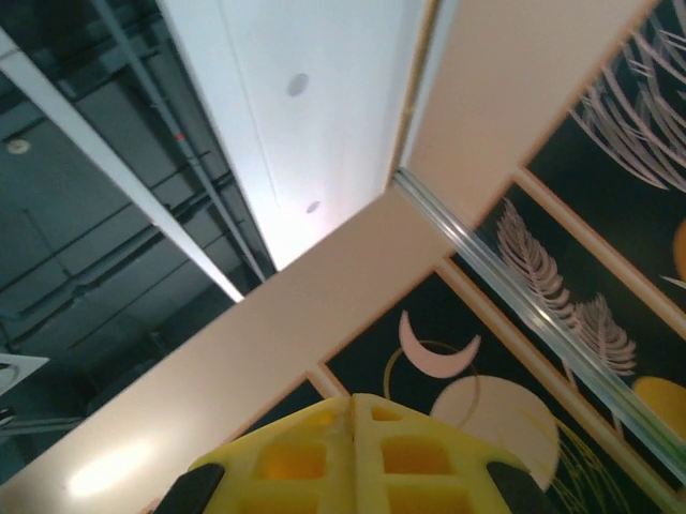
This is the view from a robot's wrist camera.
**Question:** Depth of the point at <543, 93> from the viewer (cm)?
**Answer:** 54.8

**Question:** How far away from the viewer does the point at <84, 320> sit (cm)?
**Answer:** 383.6

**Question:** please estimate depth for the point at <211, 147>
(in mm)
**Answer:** 3421

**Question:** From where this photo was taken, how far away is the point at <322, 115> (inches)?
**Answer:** 102.4

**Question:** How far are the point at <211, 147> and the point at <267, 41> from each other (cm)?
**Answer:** 173.4

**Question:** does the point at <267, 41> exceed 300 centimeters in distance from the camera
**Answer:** no

